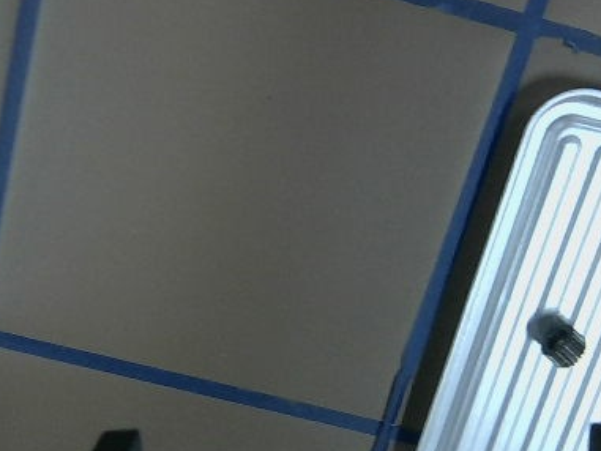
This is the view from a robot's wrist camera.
Camera-to-pixel 103,418 range?
About 17.0 inches
Is the gap between the camera and pixel 190,49 smaller than 7 inches? True or false?
False
Tell me the distance between pixel 142,287 and pixel 199,185.
About 2.7 inches
Find the depth of pixel 199,185.
About 15.1 inches
Looking at this photo, what's the depth of pixel 469,276?
About 15.8 inches
